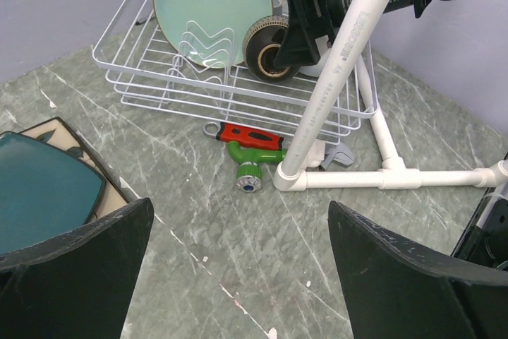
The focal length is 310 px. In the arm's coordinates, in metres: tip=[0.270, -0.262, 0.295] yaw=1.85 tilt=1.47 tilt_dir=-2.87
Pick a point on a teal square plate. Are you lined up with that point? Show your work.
Teal square plate: at (27, 190)
Where the gripper would land if it went straight down: (215, 306)
Error right in the image ≈ -0.256 m
Error up in the image ≈ 0.123 m
Image right, in the arm's axes = (cos(yaw), sin(yaw)) = (cos(1.85), sin(1.85)) = (-0.276, 0.961)
Image up, in the arm's axes = (-sin(yaw), cos(yaw)) = (-0.961, -0.276)
Move = error right * image right + error up * image up = -0.256 * (-0.276, 0.961) + 0.123 * (-0.961, -0.276) = (-0.048, -0.280) m
New position = tip + move = (0.270, -0.262) + (-0.048, -0.280) = (0.222, -0.542) m
Distance to move = sqrt((-0.048)^2 + (-0.280)^2) = 0.284 m
Lined up (within 0.02 m)? 0.284 >= 0.02, so no
